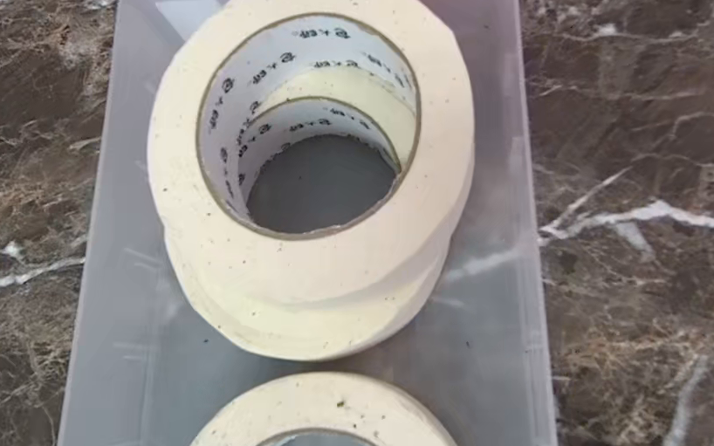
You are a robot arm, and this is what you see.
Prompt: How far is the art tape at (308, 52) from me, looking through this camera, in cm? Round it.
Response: Its depth is about 24 cm.

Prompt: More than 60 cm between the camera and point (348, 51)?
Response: Nope.

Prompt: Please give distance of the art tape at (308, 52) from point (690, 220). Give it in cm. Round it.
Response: It's about 18 cm.

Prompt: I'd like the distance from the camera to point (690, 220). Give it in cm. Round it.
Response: Roughly 25 cm.

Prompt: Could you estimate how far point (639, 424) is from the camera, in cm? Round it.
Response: The camera is 24 cm from point (639, 424).

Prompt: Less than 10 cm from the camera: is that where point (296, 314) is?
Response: Nope.

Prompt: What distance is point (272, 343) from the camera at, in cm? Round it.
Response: The depth is 23 cm.

